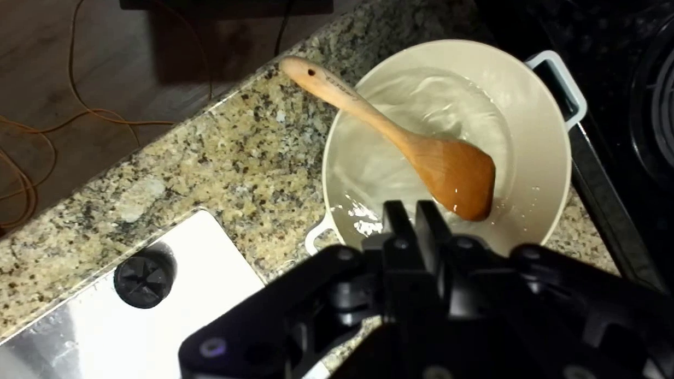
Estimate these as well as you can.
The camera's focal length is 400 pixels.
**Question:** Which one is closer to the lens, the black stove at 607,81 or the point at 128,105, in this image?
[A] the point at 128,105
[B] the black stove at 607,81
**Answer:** B

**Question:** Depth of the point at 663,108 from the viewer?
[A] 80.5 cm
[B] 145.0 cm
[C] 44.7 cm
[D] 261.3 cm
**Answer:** C

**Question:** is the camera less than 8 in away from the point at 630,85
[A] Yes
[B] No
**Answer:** B

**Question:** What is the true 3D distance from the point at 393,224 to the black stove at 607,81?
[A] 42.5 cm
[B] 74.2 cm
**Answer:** A

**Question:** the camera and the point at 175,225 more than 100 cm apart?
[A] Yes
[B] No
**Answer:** B

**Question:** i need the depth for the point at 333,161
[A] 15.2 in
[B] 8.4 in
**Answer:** A

